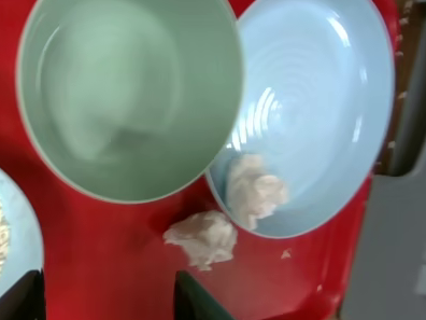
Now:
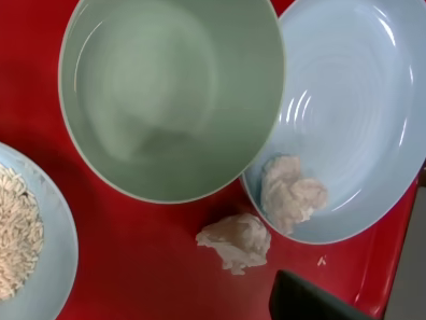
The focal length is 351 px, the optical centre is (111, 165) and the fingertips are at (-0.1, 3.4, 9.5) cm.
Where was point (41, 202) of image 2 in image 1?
[7, 204]
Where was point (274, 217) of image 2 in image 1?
[239, 213]
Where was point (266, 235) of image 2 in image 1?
[231, 231]
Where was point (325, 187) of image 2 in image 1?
[285, 183]
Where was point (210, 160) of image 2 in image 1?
[174, 159]
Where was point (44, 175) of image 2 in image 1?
[8, 177]
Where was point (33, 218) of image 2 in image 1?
out of view
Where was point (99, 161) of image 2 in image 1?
[62, 162]
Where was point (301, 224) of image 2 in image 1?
[264, 219]
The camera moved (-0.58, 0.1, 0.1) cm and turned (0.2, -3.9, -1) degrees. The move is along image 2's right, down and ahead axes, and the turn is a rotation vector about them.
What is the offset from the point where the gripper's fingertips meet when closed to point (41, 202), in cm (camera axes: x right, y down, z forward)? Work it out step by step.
In image 1: (7, 204)
Lens distortion: small
Corrected for the turn = (7, 204) rotated by (-0.2, 3.9, 1) degrees = (32, 203)
Disparity in x = 32 - 41 = -9 px, too small to triangulate
Depth by eye ≈ 19.1 cm
Right of the camera = (x - centre x) × depth / focal length = (41 - 111) × 19.1 / 351 = -3.8 cm
Down from the camera = (y - centre y) × depth / focal length = (202 - 165) × 19.1 / 351 = 2.0 cm
From the fingertips = (right, down, depth) - fingertips = (-3.8, 2.0, 19.1) - (-0.1, 3.4, 9.5) = (-3.7, -1.4, 9.6) cm
Between the fingers? no
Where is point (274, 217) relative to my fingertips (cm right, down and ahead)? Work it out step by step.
In image 1: (239, 213)
Lens distortion: small
Corrected for the turn = (239, 213) rotated by (-0.2, 3.9, 1) degrees = (266, 218)
Disparity in x = 266 - 274 = -8 px, too small to triangulate
Depth by eye ≈ 22.5 cm
Right of the camera = (x - centre x) × depth / focal length = (274 - 111) × 22.5 / 351 = 10.4 cm
Down from the camera = (y - centre y) × depth / focal length = (217 - 165) × 22.5 / 351 = 3.3 cm
From the fingertips = (right, down, depth) - fingertips = (10.4, 3.3, 22.5) - (-0.1, 3.4, 9.5) = (10.5, -0.1, 13.0) cm
Between the fingers? no
